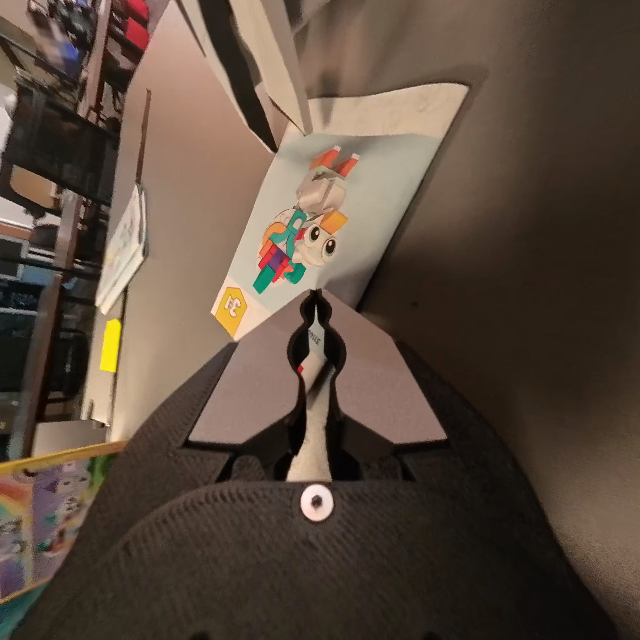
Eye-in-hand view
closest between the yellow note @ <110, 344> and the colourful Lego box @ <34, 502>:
colourful Lego box
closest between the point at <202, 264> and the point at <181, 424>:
point at <181, 424>
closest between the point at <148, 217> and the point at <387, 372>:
point at <387, 372>
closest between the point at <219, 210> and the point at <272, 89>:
point at <272, 89>
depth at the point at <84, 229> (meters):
1.836
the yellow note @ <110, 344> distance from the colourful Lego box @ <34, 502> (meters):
0.220
